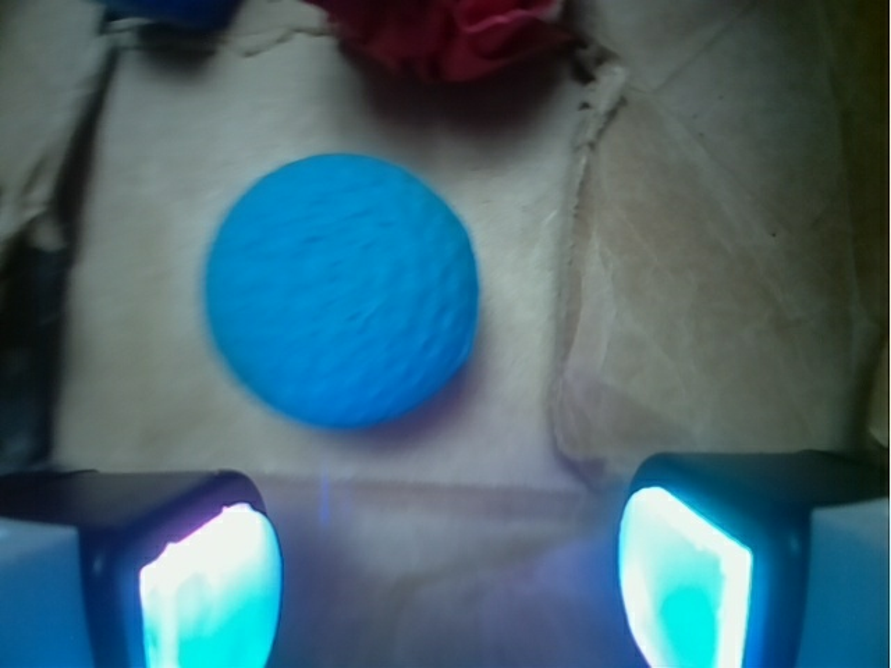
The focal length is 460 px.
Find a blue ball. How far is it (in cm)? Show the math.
Position in the image: (341, 291)
Edges: (245, 194), (439, 388)
Size in pixels = √((439 - 245)² + (388 - 194)²) = 274 px
Actual size ≈ 3.8 cm
Depth = focal length · actual size / size in pixels = 460 · 3.8 / 274 = 6.4 cm
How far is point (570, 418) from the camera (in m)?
0.083
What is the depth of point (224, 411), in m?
0.088
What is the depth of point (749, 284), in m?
0.081
